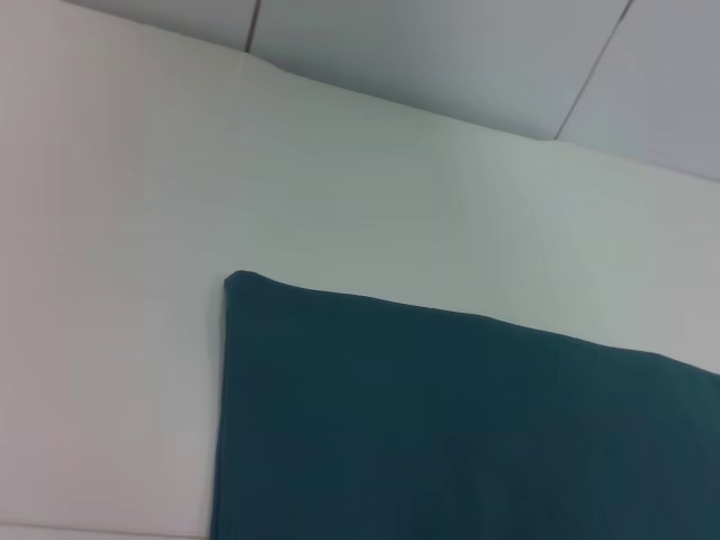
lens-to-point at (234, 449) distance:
329 millimetres
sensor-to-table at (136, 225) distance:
448 millimetres
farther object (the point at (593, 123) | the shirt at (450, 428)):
the point at (593, 123)
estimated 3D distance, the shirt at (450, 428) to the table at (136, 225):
237 millimetres
